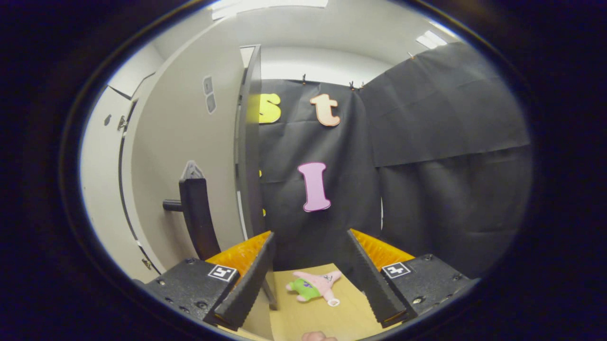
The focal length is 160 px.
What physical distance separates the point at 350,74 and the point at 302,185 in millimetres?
1139

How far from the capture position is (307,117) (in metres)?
0.899

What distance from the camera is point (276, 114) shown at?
86.2 cm

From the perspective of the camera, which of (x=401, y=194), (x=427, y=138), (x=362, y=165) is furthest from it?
(x=362, y=165)

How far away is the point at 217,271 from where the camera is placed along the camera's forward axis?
0.061m

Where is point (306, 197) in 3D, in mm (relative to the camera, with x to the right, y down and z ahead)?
(10, 148, 848)

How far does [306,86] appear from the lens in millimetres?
940

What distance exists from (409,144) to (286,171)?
0.735 m

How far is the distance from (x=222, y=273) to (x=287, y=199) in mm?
776

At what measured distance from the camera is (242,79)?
300 mm

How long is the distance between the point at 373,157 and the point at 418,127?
0.404 metres

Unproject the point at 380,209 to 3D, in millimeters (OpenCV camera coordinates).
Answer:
(529, 280, 940)

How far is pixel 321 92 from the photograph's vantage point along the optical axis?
94.5 cm

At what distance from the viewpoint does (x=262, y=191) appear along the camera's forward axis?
31.80 inches

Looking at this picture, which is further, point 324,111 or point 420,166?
point 324,111

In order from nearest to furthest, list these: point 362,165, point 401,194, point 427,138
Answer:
point 427,138, point 401,194, point 362,165

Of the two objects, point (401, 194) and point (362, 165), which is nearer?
point (401, 194)

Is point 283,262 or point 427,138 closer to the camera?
point 427,138

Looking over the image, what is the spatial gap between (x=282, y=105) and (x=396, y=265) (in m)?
1.014

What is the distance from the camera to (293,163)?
33.49 inches

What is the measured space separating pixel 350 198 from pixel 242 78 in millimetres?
890

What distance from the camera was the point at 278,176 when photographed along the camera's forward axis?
2.719 ft

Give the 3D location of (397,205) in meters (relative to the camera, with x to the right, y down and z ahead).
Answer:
(0.591, 0.227, 0.813)
